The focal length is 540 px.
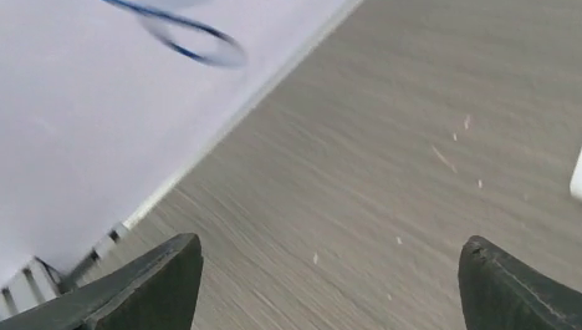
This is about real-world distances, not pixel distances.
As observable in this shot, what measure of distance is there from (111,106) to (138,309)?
1.797 feet

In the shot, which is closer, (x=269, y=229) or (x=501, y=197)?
(x=501, y=197)

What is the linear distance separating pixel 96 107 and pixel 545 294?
0.584m

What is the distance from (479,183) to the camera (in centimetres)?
39.0

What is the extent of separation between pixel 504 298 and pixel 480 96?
0.370 m

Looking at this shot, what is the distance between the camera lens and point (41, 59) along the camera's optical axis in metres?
0.564

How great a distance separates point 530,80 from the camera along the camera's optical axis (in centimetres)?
43.1

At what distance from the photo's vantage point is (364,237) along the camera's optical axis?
0.413m

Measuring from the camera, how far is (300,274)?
42.1 centimetres

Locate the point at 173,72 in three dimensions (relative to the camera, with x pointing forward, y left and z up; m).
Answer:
(0.647, 0.135, 0.107)

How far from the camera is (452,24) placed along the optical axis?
528mm

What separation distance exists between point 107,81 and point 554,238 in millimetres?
480

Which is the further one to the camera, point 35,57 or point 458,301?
point 35,57

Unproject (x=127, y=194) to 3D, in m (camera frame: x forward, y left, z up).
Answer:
(0.663, 0.194, -0.037)

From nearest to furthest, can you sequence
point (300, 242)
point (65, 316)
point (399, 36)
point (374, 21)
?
point (65, 316), point (300, 242), point (399, 36), point (374, 21)

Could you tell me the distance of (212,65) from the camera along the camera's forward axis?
2.208 ft

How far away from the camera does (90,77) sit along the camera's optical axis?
597 millimetres

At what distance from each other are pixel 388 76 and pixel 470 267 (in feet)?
1.345

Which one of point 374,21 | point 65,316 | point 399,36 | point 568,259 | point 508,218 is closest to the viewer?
point 65,316

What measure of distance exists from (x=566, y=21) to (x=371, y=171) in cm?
21.5

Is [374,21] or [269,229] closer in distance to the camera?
[269,229]

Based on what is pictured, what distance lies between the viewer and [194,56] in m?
0.655

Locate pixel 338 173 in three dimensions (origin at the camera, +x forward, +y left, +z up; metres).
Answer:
(0.472, -0.043, -0.008)
